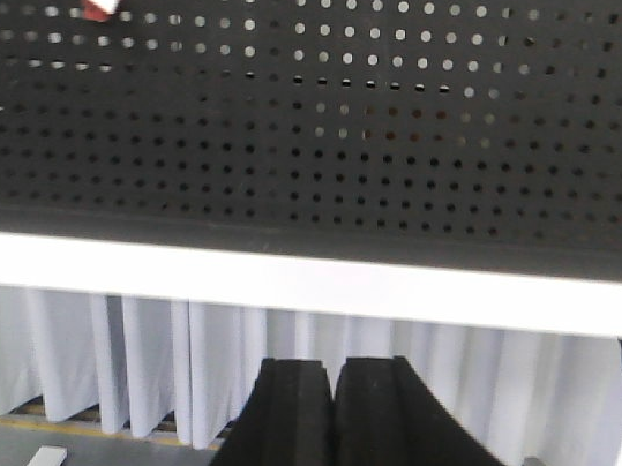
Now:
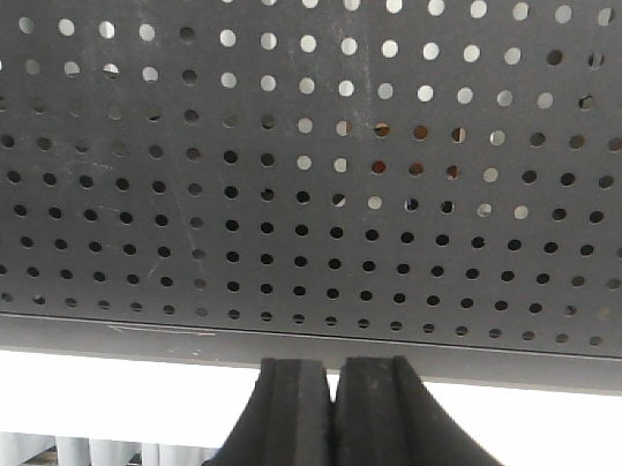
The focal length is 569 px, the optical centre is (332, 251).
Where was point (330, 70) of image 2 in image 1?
[362, 48]
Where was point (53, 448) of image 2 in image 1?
[96, 405]
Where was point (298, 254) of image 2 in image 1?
[338, 172]
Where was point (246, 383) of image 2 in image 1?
[301, 264]
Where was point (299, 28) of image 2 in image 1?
[344, 21]
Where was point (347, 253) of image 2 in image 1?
[372, 171]
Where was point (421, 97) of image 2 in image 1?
[420, 65]
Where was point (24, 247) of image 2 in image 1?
[158, 168]
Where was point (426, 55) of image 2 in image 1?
[423, 39]
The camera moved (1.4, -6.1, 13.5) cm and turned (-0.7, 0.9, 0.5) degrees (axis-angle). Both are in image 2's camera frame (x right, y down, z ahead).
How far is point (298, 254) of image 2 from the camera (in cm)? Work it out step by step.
In image 1: (338, 172)
Lens distortion: small
Corrected for the turn = (338, 172) rotated by (0.7, -0.9, -0.5) degrees = (328, 165)
Shift in y = 165 - 254 = -89 px
Pixels from centre = 165 - 251 = -86 px
Depth = (focal length * move down - pixels from centre * move ahead) / shift = (569 * (-6.1) - (-86) * 13.5) / (-89) = (-3470.9 - (-1161)) / (-89) = -2309.9 / (-89) = 26.0 cm
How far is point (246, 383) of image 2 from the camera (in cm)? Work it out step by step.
In image 1: (301, 264)
Lens distortion: small
Corrected for the turn = (301, 264) rotated by (0.7, -0.9, -0.5) degrees = (292, 257)
Shift in y = 257 - 383 = -126 px
Pixels from centre = 257 - 251 = 6 px
Depth = (focal length * move down - pixels from centre * move ahead) / shift = (569 * (-6.1) - 6 * 13.5) / (-126) = (-3470.9 - 81) / (-126) = -3551.9 / (-126) = 28.2 cm
